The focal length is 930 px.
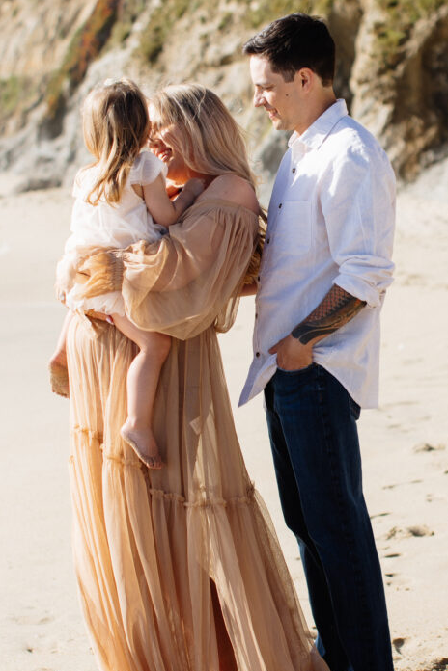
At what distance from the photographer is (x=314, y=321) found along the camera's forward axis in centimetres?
252

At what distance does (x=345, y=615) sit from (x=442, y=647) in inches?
21.7

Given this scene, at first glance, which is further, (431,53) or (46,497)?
(431,53)

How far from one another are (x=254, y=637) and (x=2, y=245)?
42.3 ft

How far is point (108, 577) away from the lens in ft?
8.60

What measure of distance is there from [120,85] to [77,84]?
986 inches

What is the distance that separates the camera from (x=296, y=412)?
8.60ft

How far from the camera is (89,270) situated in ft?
8.58

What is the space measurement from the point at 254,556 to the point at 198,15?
1929 centimetres

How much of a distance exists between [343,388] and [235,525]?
496 millimetres

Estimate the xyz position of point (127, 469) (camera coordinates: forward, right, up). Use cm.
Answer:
(262, -27, -37)

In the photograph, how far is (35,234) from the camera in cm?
1538

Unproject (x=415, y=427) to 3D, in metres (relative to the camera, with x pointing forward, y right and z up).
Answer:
(5.12, 1.05, -0.50)

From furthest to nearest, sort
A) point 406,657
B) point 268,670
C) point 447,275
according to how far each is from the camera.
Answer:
point 447,275, point 406,657, point 268,670

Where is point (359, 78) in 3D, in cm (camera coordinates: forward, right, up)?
(1517, 223, 423)

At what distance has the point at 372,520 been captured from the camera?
4.05 m

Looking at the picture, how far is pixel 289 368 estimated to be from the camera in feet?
8.47

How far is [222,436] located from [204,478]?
13 cm

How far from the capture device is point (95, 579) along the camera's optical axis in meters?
2.64

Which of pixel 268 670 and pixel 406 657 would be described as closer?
pixel 268 670

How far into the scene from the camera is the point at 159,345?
2.61 m

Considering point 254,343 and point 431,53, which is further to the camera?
point 431,53

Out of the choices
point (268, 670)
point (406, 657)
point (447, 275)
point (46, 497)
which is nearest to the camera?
point (268, 670)
